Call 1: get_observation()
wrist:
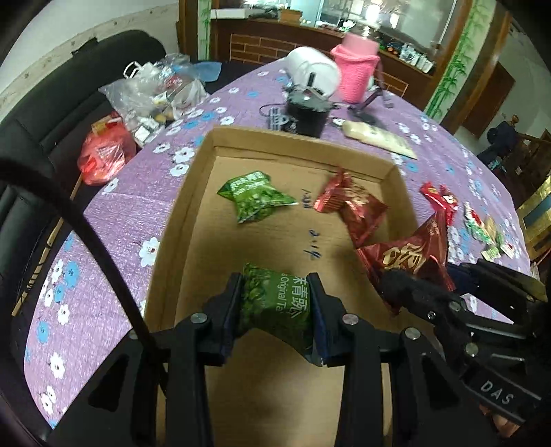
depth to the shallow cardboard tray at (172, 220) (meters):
0.144
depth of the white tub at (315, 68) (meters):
0.274
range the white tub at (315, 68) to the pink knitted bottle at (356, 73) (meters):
0.087
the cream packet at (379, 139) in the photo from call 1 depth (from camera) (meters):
0.271
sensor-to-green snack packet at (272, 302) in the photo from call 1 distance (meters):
0.093
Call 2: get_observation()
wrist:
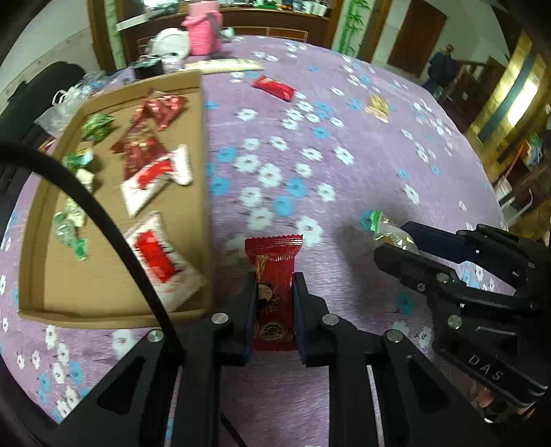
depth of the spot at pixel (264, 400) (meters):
0.113
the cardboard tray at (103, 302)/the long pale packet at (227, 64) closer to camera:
cardboard tray
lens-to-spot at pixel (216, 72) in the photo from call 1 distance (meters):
0.817
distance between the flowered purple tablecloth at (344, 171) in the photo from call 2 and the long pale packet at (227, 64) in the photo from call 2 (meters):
0.293
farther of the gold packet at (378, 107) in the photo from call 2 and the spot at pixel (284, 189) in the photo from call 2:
gold packet at (378, 107) in the photo from call 2
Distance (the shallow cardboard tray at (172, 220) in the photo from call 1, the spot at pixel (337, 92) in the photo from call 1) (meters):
0.379
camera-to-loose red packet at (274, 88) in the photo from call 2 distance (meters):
0.262
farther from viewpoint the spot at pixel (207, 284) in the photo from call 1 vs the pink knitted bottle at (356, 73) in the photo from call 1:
pink knitted bottle at (356, 73) in the photo from call 1
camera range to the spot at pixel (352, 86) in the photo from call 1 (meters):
0.314
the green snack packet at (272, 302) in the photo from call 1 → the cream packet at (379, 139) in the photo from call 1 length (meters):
0.291
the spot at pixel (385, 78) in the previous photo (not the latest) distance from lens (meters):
0.739
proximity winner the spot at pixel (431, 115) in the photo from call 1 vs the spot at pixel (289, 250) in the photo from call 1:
spot at pixel (289, 250) in the photo from call 1
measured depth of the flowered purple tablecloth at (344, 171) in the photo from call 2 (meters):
0.221
